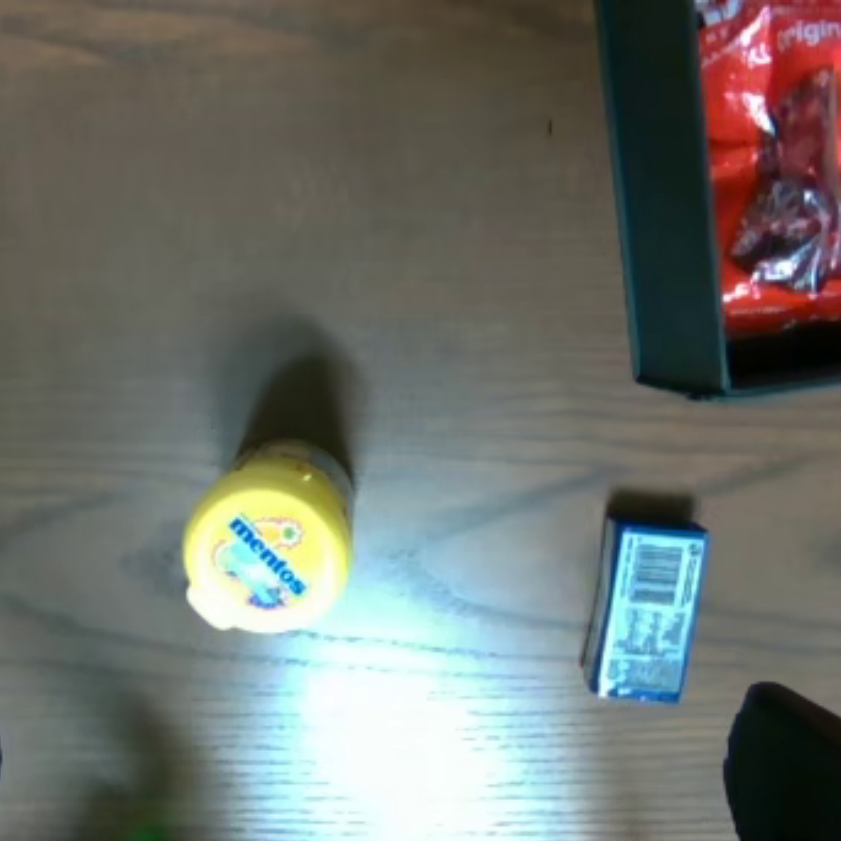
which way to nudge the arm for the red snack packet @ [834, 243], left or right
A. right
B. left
A
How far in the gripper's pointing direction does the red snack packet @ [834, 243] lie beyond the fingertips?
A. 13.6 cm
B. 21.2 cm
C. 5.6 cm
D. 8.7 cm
B
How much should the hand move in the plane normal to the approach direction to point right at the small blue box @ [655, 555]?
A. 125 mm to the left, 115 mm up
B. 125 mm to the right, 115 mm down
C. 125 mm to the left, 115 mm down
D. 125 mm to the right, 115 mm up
B
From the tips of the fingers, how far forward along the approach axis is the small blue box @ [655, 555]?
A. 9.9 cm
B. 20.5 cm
B
